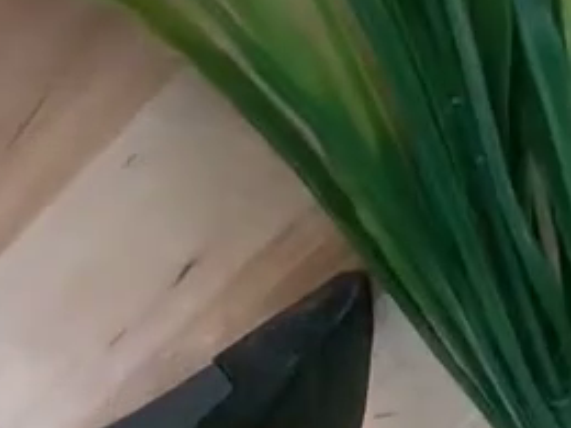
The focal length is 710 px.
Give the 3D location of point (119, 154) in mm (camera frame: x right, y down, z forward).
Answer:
(-22, -8, 103)

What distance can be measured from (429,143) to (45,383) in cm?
6.8

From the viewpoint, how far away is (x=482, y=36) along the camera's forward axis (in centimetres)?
8.9

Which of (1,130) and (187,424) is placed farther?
(1,130)

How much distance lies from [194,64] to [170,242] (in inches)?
1.02

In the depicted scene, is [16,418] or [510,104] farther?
[16,418]

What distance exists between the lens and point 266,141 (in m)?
0.10

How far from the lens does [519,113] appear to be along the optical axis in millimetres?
93

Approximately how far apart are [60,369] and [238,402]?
5.6 centimetres

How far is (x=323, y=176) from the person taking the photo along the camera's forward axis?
0.10m

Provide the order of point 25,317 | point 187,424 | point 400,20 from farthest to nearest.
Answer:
point 25,317
point 400,20
point 187,424

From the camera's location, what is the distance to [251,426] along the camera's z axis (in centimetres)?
6.4

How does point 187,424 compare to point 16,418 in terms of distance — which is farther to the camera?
point 16,418

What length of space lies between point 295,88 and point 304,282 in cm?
2.9

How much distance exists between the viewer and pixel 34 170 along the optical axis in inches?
4.14

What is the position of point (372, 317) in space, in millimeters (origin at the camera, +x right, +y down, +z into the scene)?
(13, 15, 104)

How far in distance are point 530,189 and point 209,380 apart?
0.05 metres

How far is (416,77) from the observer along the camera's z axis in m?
0.09

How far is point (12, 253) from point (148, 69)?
0.03m

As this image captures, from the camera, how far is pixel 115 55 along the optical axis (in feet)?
0.32

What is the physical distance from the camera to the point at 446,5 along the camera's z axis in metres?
0.09

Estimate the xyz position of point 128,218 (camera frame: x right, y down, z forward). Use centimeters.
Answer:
(-2.1, 0.0, 10.7)

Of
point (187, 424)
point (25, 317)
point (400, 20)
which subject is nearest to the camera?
point (187, 424)
